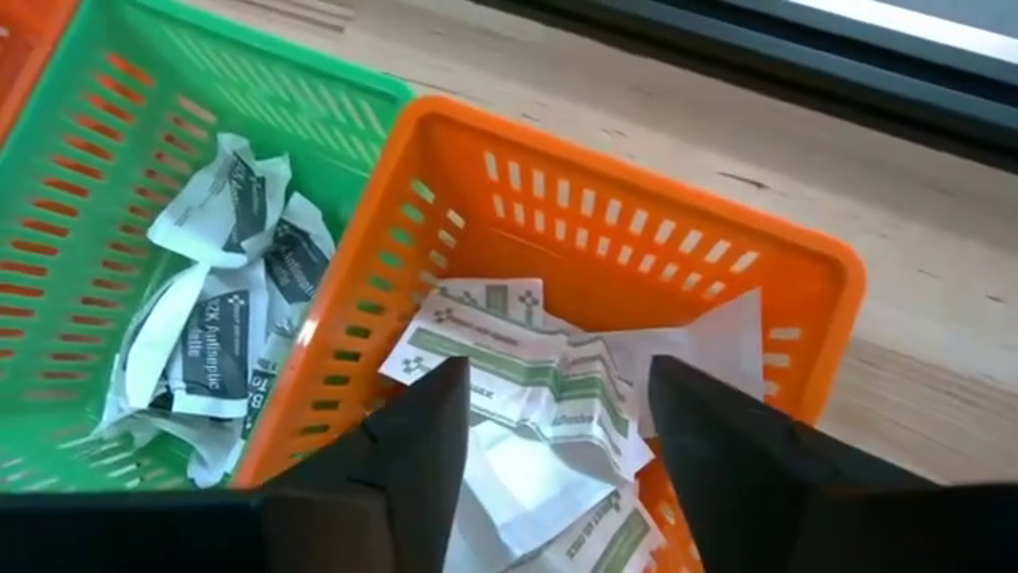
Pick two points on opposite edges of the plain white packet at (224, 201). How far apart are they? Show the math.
Physical span ≈ 4.7 cm
Edges: (198, 262), (249, 144)
Span in the image = √((249 − 198)² + (262 − 144)²) = 129 px
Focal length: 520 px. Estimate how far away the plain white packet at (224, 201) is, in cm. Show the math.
Depth = focal length × physical span ÷ span in the image = 520 × 4.7 ÷ 129 = 18.9 cm
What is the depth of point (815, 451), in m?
0.07
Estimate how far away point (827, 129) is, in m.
0.17
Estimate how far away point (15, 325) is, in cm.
16.0
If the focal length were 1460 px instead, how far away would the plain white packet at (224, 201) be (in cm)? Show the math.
Depth = focal length × physical span ÷ span in the image = 1460 × 4.7 ÷ 129 = 53.2 cm
